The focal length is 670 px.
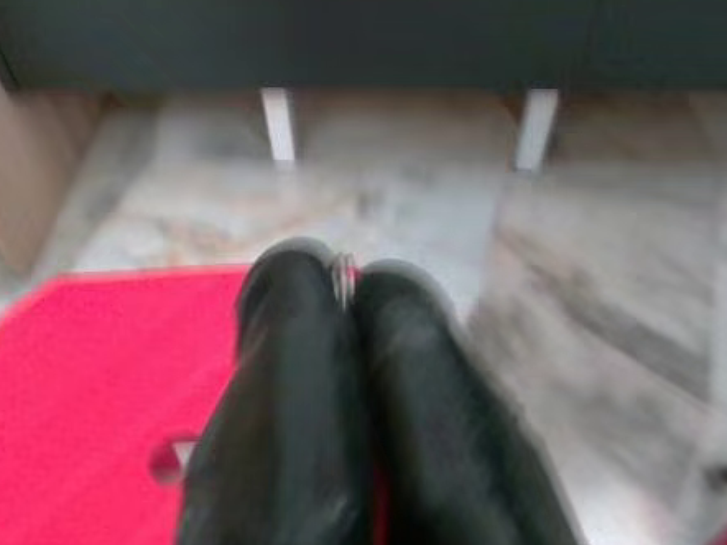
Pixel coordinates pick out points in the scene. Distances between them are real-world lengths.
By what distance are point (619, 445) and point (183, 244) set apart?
68.2 centimetres

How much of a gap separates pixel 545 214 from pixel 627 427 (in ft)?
1.169

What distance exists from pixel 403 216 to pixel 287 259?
0.982m

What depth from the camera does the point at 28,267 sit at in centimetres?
99.1

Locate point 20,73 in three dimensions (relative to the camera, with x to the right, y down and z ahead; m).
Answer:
(-0.481, -0.280, 0.902)

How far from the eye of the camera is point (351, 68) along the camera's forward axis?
2.903 ft

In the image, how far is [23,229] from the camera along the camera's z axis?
97.6 centimetres

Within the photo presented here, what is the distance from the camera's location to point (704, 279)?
0.975 meters

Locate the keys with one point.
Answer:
(346, 272)

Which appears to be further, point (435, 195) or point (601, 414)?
point (435, 195)

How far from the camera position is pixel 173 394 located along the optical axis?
0.373 m

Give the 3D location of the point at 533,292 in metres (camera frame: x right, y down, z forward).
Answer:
(0.241, 0.028, 0.967)

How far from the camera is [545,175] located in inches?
43.72

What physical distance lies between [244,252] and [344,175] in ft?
0.744

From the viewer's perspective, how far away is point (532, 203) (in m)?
1.072

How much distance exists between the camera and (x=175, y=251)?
1.027 metres

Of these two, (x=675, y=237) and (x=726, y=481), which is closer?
(x=726, y=481)
